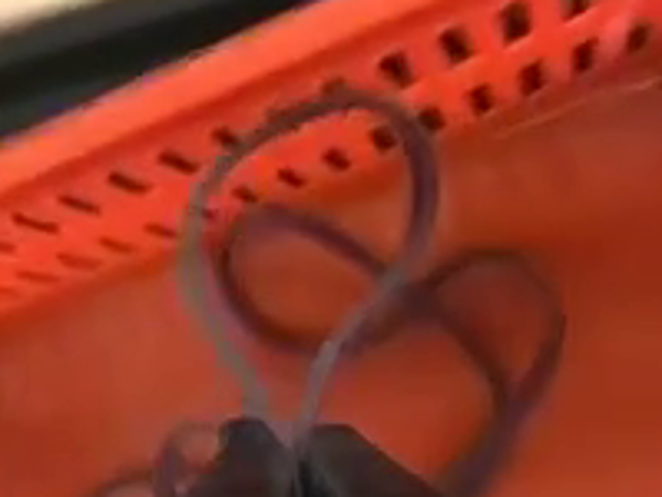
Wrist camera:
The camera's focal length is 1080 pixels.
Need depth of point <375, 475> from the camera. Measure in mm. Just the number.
93

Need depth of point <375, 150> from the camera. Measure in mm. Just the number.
155

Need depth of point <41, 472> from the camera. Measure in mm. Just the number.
176

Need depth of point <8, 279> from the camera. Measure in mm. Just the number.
157

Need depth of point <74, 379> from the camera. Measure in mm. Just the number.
175

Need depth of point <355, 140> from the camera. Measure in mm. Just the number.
148

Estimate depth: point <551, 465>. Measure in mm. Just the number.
160

